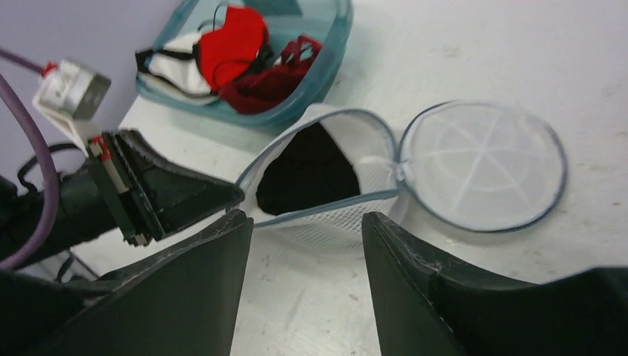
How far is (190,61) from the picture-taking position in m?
0.573

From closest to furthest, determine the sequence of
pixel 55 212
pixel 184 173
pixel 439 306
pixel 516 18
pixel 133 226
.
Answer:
1. pixel 439 306
2. pixel 55 212
3. pixel 133 226
4. pixel 184 173
5. pixel 516 18

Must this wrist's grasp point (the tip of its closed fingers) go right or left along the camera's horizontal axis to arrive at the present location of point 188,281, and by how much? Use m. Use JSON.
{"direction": "left", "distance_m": 0.027}

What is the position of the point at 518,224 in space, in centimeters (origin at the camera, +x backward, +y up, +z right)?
(-31.4, -4.6, 20.5)

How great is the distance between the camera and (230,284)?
11.4 centimetres

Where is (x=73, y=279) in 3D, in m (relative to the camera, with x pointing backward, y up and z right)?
(-0.534, -0.171, -0.400)

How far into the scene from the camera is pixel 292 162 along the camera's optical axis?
35.1cm

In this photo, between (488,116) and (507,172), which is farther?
(488,116)

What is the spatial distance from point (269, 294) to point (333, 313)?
8.4cm

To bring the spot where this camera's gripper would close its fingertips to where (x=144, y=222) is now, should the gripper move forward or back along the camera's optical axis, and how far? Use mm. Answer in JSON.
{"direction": "forward", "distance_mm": 122}

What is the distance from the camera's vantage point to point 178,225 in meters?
0.286

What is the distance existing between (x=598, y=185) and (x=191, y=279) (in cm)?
37.6

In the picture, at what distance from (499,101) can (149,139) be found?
0.576 meters

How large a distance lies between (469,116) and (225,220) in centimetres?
34.6

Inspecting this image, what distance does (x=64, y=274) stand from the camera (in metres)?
0.534

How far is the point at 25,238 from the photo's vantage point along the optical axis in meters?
0.243

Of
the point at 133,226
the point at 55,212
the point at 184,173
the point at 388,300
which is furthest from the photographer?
the point at 184,173

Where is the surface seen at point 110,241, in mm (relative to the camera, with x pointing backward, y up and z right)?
(-541, -108, -341)

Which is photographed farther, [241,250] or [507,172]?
[507,172]

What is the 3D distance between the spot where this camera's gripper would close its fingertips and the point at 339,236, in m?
0.152

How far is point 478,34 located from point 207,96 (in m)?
0.417

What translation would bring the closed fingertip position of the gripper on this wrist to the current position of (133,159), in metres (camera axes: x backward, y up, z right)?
(-0.117, 0.034, -0.146)

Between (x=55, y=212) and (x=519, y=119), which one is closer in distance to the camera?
(x=55, y=212)

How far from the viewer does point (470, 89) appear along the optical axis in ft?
1.282

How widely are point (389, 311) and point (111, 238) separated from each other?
0.577m

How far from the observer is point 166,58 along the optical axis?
55.5 centimetres

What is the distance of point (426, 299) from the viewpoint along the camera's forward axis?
0.227 feet
